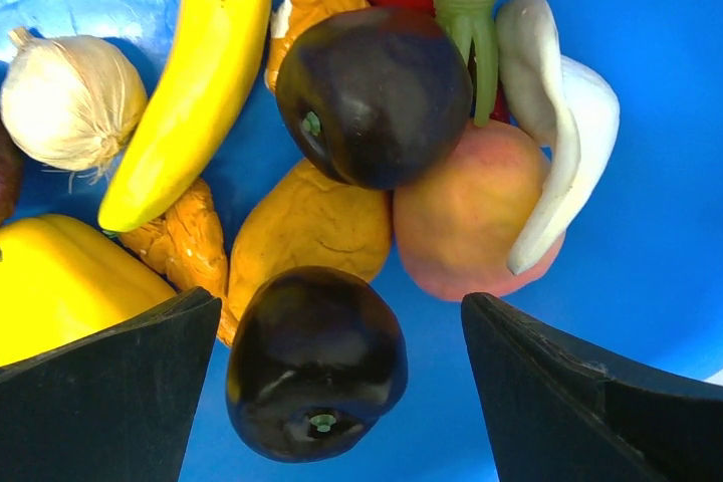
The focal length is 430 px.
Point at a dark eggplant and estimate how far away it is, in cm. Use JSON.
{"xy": [375, 89], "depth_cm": 12.5}
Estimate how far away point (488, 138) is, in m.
0.16
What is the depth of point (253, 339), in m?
0.13
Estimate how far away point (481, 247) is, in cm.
15.9
